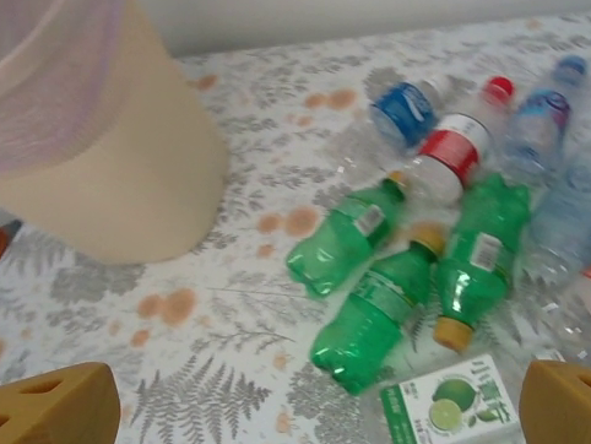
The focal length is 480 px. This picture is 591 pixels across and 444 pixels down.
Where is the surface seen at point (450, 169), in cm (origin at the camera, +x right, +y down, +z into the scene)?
(14.6, -4.9, 44.9)

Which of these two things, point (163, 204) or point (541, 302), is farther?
point (163, 204)

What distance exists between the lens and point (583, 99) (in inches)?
19.75

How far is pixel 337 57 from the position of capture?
70.1 centimetres

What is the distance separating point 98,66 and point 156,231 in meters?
0.197

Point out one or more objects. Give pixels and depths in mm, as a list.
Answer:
- table (231,407): 474 mm

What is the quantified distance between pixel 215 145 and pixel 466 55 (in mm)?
343

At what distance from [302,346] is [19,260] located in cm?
49.3

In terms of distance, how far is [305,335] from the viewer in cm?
48.4

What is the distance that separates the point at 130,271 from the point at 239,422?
0.262m

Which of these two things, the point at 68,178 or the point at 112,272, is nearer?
the point at 68,178

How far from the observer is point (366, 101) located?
0.630m

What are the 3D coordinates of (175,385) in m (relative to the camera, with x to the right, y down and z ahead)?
(-0.124, 0.171, 0.512)

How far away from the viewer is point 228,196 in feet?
2.077

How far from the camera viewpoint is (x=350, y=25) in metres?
0.756

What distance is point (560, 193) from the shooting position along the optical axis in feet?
1.312

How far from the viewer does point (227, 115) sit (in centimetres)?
72.8

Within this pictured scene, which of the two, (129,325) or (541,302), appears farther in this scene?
(129,325)
